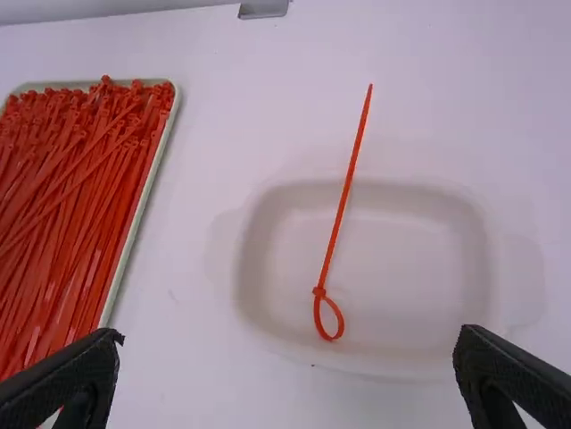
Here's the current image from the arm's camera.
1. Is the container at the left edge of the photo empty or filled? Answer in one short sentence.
It is filled with many thin red strips.
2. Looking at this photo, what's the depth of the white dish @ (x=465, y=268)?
~26.7 cm
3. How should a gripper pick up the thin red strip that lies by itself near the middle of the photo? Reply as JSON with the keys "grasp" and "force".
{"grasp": "pinch across the thin straight part", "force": "gentle"}
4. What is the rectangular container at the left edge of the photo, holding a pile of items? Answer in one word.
Tray
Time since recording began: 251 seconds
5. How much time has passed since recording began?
251 seconds
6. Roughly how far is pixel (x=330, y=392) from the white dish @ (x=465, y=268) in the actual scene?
~13.9 cm
